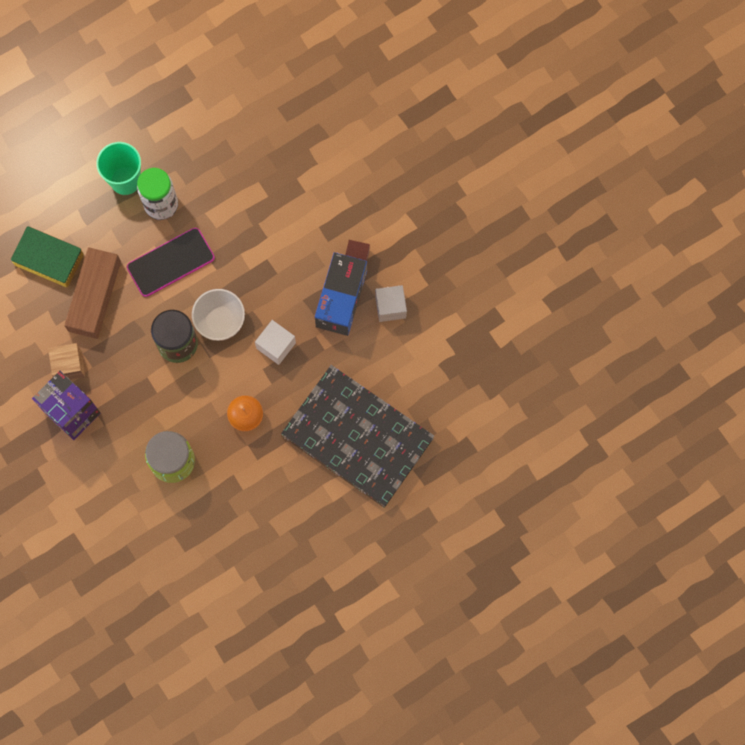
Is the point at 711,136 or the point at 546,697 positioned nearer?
the point at 546,697

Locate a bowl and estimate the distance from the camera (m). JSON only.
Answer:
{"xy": [217, 314], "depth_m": 3.123}

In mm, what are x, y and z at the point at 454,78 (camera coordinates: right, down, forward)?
(157, -560, 3234)

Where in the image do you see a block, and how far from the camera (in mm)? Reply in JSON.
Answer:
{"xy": [390, 303], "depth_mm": 3083}

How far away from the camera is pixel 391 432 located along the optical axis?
3055 mm

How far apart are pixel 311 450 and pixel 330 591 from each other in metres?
0.253

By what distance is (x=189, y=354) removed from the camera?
307.7 cm

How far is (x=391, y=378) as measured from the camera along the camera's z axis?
3103 mm

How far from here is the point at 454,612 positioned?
3.009m

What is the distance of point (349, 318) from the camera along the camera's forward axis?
3047mm

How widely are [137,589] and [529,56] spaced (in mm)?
1245

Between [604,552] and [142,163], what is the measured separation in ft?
3.673

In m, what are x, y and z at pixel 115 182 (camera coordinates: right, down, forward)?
(-0.467, -0.344, 3.081)

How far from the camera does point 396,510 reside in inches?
120.04

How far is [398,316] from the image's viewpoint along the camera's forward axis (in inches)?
122.44

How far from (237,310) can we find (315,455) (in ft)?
1.013

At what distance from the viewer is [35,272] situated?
312.1 centimetres

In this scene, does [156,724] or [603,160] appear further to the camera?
[603,160]
